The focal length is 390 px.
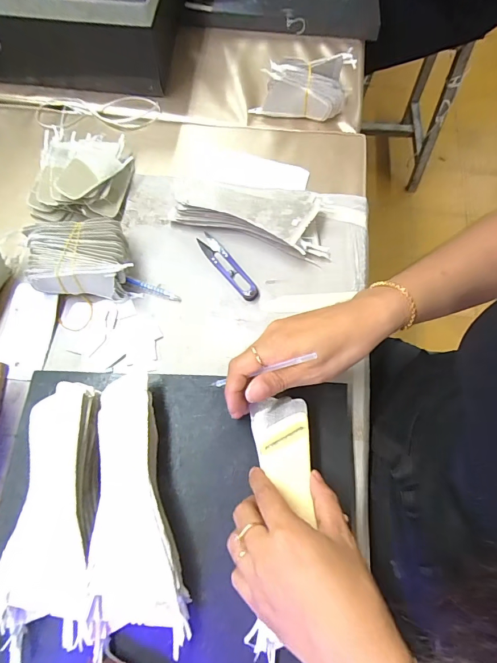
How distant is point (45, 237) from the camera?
1.257 feet

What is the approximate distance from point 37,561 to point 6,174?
440mm

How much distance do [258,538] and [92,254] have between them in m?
0.296

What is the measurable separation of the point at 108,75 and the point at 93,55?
29mm

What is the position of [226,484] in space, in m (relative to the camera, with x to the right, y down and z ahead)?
(-0.019, 0.134, 0.338)

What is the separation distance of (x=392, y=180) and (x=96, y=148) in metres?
1.207

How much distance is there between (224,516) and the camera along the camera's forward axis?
328 millimetres

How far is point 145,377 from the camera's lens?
338mm

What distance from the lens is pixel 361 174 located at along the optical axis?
1.663 feet

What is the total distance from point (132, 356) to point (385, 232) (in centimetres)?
121.9

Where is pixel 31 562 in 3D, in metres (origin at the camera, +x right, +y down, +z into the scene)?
(-0.162, 0.172, 0.288)

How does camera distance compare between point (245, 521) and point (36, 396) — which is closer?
point (245, 521)

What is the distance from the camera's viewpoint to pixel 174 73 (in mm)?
573

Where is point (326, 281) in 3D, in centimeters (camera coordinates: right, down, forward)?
(8.8, -5.7, 43.6)

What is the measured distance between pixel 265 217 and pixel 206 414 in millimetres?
219

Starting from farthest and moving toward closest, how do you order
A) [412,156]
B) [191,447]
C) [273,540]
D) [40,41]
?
[412,156] > [40,41] > [191,447] > [273,540]

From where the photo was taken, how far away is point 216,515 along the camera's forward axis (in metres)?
0.330

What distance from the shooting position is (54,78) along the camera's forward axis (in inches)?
20.46

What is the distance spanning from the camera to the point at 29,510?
11.97 inches

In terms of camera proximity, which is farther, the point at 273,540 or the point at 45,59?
the point at 45,59

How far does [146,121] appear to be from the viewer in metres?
0.519

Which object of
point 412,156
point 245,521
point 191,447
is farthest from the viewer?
point 412,156

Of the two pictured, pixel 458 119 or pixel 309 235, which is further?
pixel 458 119
